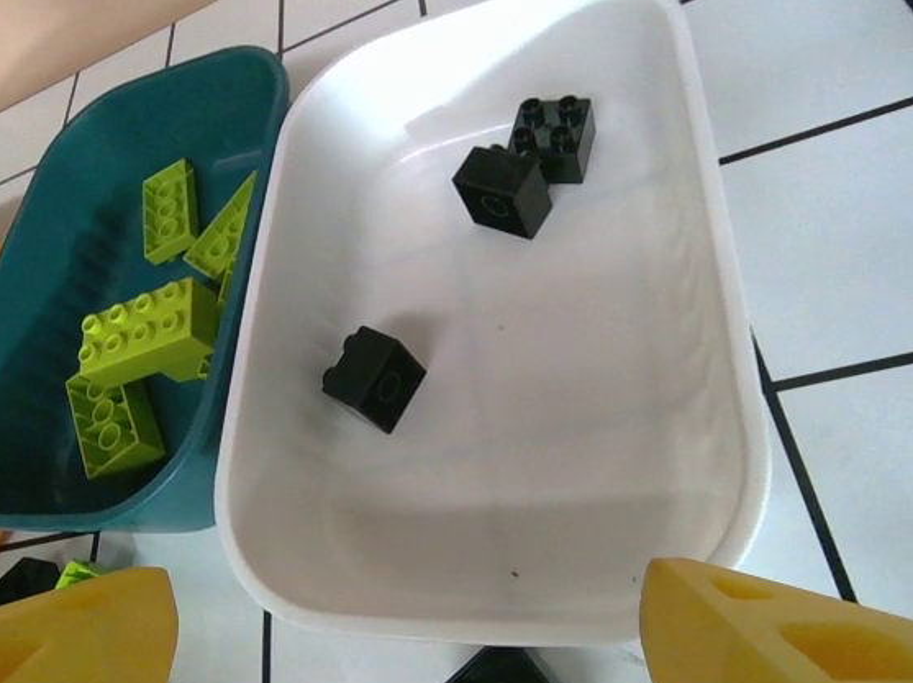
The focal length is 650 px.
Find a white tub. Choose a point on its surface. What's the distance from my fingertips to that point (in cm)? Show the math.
Where the fingertips would meet: pixel (403, 599), depth ≈ 9.3 cm
White tub: pixel (522, 469), depth ≈ 24.0 cm
Ahead = object depth - fingertip depth = 24.0 - 9.3 = 14.7 cm
Right of the fingertips ≈ 4.7 cm
Down from the fingertips ≈ 0.6 cm
Total distance = √(ahead² + right² + down²) = √(14.7² + 4.7² + 0.6²) = 15.4 cm
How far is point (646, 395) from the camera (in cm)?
23.3
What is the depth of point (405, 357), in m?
0.260
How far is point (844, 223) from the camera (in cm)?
23.3
